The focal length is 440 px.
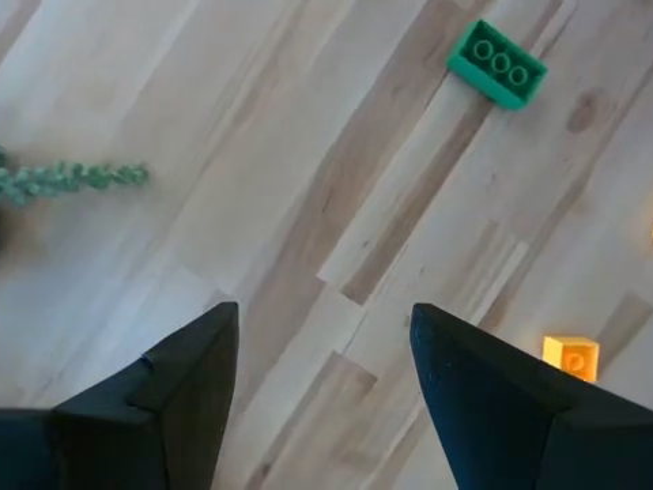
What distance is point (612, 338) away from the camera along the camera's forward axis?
14.93 inches

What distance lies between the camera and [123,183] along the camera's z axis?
11.84 inches

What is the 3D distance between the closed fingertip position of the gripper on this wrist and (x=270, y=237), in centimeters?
22.1

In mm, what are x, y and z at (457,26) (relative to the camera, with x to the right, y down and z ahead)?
(98, -164, 339)

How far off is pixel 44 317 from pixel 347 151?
252 millimetres

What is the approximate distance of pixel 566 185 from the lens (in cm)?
36.3

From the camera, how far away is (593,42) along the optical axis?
1.177 feet

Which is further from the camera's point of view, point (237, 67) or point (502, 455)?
point (237, 67)

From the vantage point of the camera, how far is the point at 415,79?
336 millimetres

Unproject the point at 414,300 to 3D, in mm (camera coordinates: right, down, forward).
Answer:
(67, 43, 348)

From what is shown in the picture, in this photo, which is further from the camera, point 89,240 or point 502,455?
point 89,240

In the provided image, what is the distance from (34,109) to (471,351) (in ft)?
1.082

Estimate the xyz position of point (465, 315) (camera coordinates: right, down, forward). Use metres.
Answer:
(0.109, 0.055, 0.356)

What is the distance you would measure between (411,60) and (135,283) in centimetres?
26.2

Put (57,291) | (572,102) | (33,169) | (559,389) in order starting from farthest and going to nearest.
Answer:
(572,102) > (57,291) > (33,169) > (559,389)

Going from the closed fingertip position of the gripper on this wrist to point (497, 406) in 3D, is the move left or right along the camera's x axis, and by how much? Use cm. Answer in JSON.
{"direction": "right", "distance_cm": 2.7}

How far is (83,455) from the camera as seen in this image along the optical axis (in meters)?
0.035

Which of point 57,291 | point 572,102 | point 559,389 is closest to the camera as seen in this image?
point 559,389

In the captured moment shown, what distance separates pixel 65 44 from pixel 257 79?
0.441ft

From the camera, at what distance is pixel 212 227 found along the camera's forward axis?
317 mm

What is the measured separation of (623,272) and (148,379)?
0.412m

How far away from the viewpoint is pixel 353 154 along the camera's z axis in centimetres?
33.2

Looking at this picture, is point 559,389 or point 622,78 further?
point 622,78

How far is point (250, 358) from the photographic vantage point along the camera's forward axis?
32.9 centimetres

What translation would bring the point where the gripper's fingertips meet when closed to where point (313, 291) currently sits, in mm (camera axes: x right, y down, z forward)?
(-12, 15, 224)

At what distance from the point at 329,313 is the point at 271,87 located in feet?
0.566

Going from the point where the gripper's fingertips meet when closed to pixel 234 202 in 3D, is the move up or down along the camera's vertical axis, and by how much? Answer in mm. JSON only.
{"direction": "up", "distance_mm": 51}
